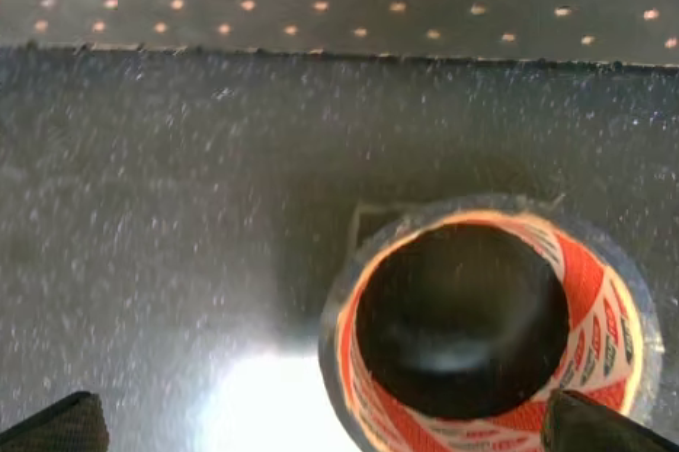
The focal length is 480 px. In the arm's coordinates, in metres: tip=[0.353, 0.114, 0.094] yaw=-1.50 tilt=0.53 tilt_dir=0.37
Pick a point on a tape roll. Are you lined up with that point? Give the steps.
Tape roll: pixel (596, 352)
Spot straight below the gripper: (351, 357)
Offset right in the picture ≈ 0.074 m
Offset up in the picture ≈ 0.003 m
Picture right, in the arm's axes = (cos(yaw), sin(yaw)) = (cos(-1.50), sin(-1.50)) = (0.071, -0.997)
Picture up, in the arm's axes = (-sin(yaw), cos(yaw)) = (0.997, 0.071)
Move = offset right × picture right + offset up × picture up = 0.074 × (0.071, -0.997) + 0.003 × (0.997, 0.071) = (0.008, -0.074) m
Goal = tip + move = (0.353, 0.114) + (0.008, -0.074) = (0.361, 0.040) m
Distance to move = √(0.008² + (-0.074)²) = 0.074 m
Lined up (within 0.02 m)? 0.074 ≥ 0.02, so no
